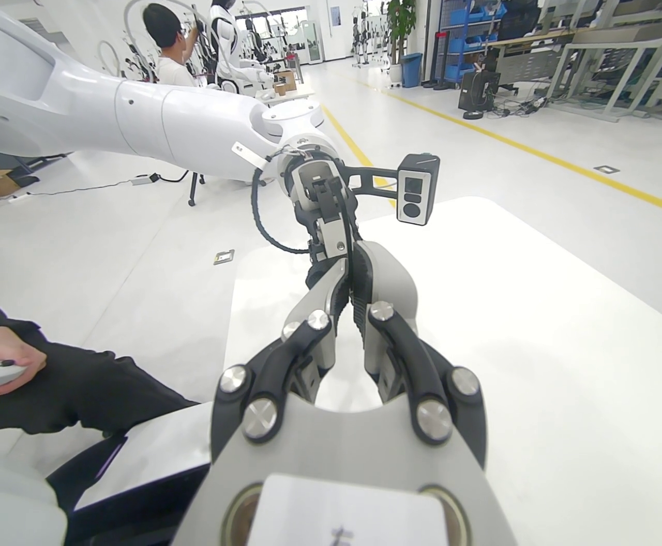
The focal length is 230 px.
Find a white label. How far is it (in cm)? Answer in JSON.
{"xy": [297, 511], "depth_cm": 4.4}
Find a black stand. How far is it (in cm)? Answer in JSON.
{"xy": [194, 182], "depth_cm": 228.1}
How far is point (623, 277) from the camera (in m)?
1.130
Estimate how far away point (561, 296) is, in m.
0.347
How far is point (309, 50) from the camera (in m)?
5.641
